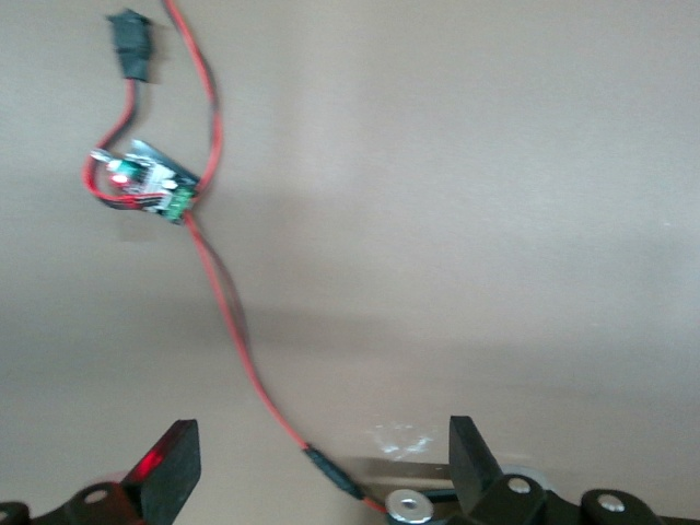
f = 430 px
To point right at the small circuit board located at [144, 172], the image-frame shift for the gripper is up.
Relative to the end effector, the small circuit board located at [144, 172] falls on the left.
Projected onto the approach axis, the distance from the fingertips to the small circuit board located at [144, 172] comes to twelve centimetres.
